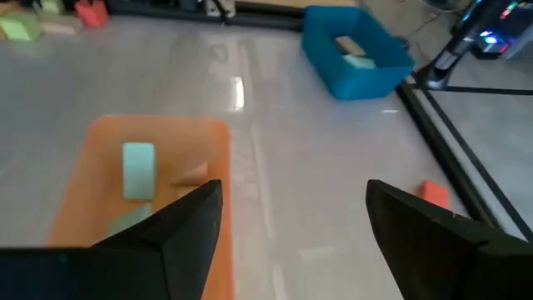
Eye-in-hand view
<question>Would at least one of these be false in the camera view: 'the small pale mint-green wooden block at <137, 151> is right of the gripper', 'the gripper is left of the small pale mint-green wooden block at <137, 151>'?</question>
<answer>yes</answer>
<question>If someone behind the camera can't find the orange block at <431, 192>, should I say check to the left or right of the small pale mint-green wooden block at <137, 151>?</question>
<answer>right</answer>
